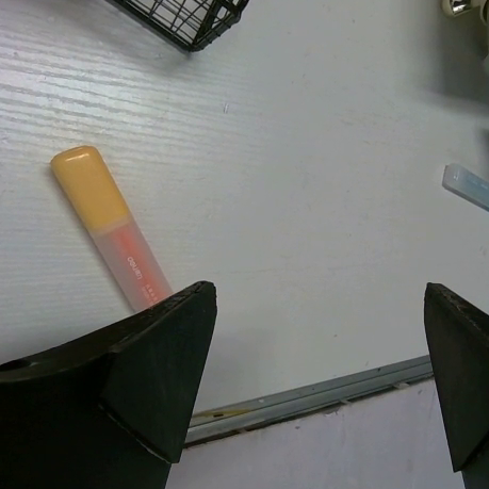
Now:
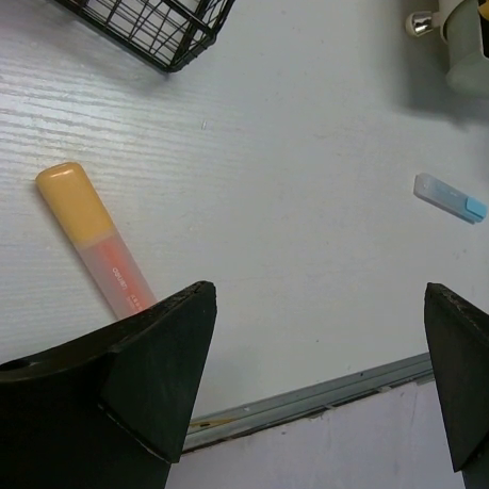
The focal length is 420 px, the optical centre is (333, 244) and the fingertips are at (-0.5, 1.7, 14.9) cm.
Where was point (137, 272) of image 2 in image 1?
[153, 261]
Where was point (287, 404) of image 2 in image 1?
[302, 397]
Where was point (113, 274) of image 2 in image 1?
[128, 263]
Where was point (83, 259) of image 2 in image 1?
[98, 246]
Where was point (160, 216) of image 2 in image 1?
[178, 203]
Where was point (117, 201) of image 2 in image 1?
[134, 187]
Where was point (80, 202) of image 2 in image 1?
[95, 188]
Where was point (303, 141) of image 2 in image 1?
[328, 127]
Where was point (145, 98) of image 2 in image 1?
[165, 79]
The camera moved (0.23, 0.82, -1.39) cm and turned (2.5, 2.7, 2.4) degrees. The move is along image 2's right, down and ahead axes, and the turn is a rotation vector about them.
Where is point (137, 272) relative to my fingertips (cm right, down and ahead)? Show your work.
Same point in image 1: (153, 261)
Lens distortion: small
Corrected for the turn = (153, 261) rotated by (-2.5, -2.7, -2.4) degrees = (130, 288)
Shift in y = 288 − 272 = 16 px
Pixels from centre = 288 − 244 = 44 px
Depth = (focal length × move down − pixels from centre × move ahead) ÷ shift = (420 × 0.82 − 44 × (-1.39)) ÷ 16 = (344.4 − (-61.16)) ÷ 16 = 405.56 ÷ 16 = 25.3 cm
Right of the camera = (x − centre x) × depth ÷ focal length = (137 − 333) × 25.3 ÷ 420 = -11.8 cm
Down from the camera = (y − centre y) × depth ÷ focal length = (272 − 244) × 25.3 ÷ 420 = 1.7 cm
Offset = (right, down, depth) − fingertips = (-11.8, 1.7, 25.3) − (-0.5, 1.7, 14.9) = (-11.3, 0.0, 10.4) cm
Between the fingers? no
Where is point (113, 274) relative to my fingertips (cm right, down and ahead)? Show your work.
Same point in image 1: (128, 263)
Lens distortion: small
Corrected for the turn = (128, 263) rotated by (-2.5, -2.7, -2.4) degrees = (104, 291)
Shift in y = 291 − 274 = 17 px
Pixels from centre = 291 − 244 = 47 px
Depth = (focal length × move down − pixels from centre × move ahead) ÷ shift = (420 × 0.82 − 47 × (-1.39)) ÷ 17 = (344.4 − (-65.33)) ÷ 17 = 409.73 ÷ 17 = 24.1 cm
Right of the camera = (x − centre x) × depth ÷ focal length = (113 − 333) × 24.1 ÷ 420 = -12.6 cm
Down from the camera = (y − centre y) × depth ÷ focal length = (274 − 244) × 24.1 ÷ 420 = 1.7 cm
Offset = (right, down, depth) − fingertips = (-12.6, 1.7, 24.1) − (-0.5, 1.7, 14.9) = (-12.1, 0.0, 9.2) cm
Between the fingers? no
